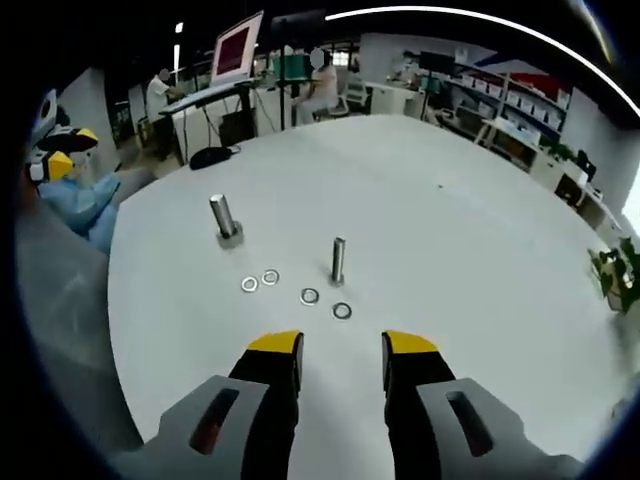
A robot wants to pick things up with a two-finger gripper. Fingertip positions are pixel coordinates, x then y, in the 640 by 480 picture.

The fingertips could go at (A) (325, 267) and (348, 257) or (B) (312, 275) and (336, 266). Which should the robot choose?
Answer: A

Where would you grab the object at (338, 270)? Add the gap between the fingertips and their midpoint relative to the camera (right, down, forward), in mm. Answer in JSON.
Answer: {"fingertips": [[320, 271], [354, 256]], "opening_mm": 36, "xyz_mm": [3, 23, 194]}

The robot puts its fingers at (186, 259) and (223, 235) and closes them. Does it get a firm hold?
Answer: No

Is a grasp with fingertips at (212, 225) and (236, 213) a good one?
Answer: Yes

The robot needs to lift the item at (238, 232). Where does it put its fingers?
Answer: [[207, 228], [241, 209]]

